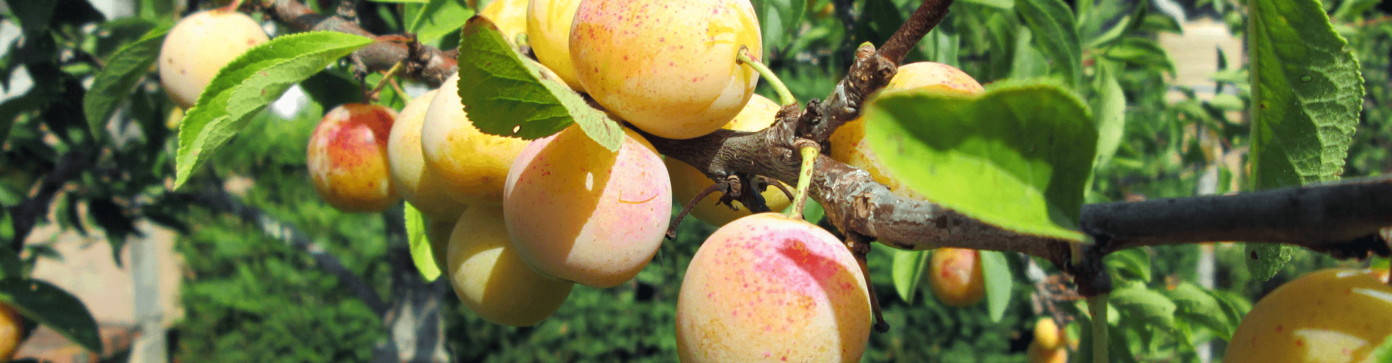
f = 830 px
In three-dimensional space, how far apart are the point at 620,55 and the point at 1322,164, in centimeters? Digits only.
12.6
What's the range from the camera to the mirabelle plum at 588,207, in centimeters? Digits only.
15.8
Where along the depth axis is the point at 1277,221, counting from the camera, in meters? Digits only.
0.116
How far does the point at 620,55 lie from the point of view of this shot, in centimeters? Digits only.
15.7
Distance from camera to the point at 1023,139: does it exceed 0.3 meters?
no
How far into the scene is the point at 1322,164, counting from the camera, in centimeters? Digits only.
14.4
